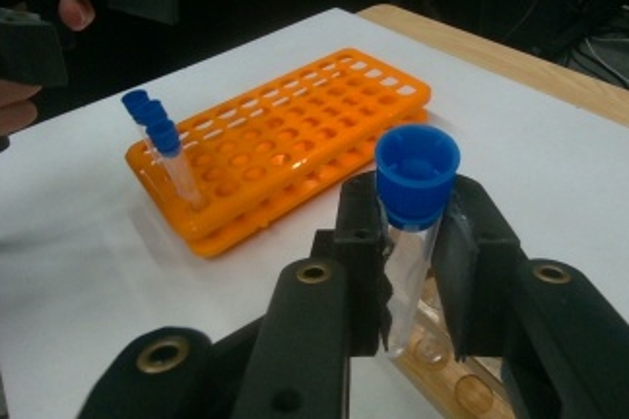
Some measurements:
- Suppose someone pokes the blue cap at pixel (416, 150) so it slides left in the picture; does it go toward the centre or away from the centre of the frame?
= toward the centre
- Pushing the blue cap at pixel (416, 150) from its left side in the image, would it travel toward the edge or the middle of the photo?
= the edge
